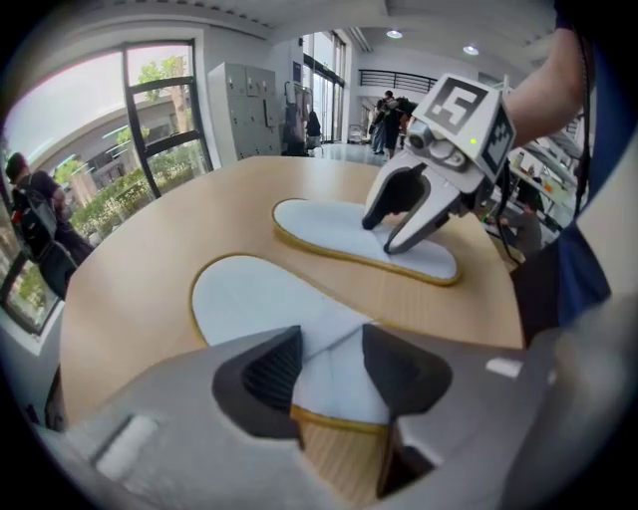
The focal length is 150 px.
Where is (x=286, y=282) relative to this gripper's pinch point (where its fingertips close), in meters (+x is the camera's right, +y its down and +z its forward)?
(-0.041, -0.027, 0.017)

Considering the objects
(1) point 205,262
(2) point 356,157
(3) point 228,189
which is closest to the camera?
(1) point 205,262

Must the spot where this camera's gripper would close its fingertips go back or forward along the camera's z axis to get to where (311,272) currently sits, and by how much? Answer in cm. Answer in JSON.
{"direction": "forward", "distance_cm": 5.2}

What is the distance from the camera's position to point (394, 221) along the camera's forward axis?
234 mm

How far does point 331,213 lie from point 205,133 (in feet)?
8.651

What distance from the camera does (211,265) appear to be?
6.33 inches

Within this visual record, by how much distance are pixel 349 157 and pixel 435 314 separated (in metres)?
3.647

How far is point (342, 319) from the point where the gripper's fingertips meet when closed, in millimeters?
6

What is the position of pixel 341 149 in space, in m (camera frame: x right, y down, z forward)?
(0.504, -3.014, 3.885)

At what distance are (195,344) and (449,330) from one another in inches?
9.86

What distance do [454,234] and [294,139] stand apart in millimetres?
3293

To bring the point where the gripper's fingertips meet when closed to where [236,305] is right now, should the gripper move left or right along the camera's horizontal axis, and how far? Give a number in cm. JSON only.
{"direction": "left", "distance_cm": 8.2}

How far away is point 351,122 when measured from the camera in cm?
502.9

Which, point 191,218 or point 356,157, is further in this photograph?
point 356,157

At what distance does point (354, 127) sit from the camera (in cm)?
524.8

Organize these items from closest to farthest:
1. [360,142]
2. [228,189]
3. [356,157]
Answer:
1. [228,189]
2. [356,157]
3. [360,142]

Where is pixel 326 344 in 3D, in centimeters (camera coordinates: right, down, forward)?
(0.2, 6.6, 9.9)

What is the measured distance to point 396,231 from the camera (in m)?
0.151

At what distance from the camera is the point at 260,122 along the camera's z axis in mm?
1589

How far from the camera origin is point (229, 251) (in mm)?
181

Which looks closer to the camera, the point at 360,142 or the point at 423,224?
the point at 423,224

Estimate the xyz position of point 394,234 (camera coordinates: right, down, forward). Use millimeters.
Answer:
(75, -19, 152)

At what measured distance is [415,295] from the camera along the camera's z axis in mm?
140

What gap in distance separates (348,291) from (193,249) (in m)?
0.225

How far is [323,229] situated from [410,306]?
0.140m

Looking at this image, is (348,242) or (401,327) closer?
(401,327)

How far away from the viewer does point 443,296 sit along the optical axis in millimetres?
137
